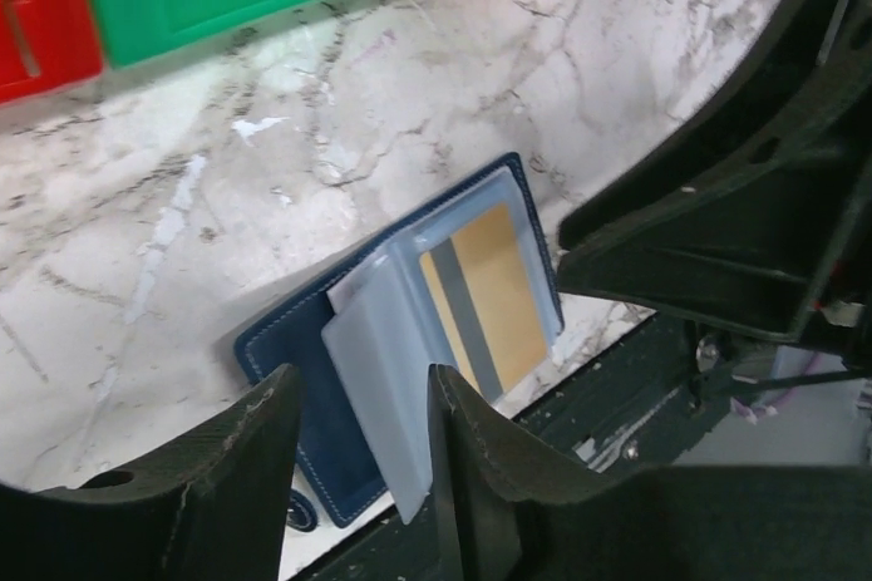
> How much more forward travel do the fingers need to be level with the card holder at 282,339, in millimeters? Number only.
39
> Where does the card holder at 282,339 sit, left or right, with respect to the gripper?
left
